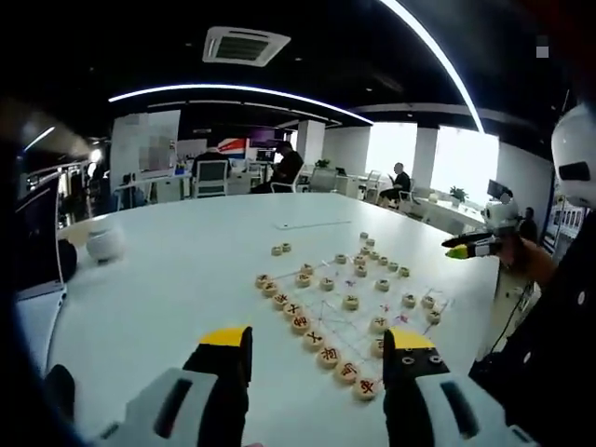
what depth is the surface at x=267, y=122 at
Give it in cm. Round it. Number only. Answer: 556
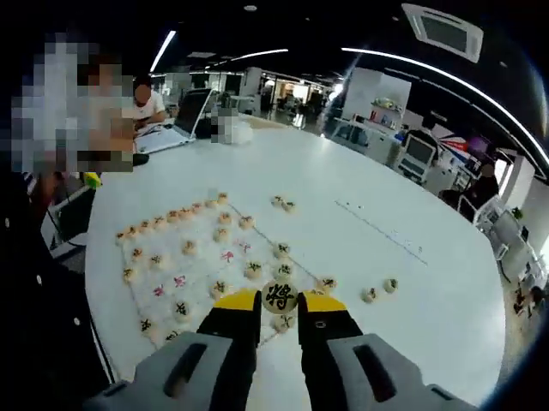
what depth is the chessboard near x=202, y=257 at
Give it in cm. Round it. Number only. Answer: 26
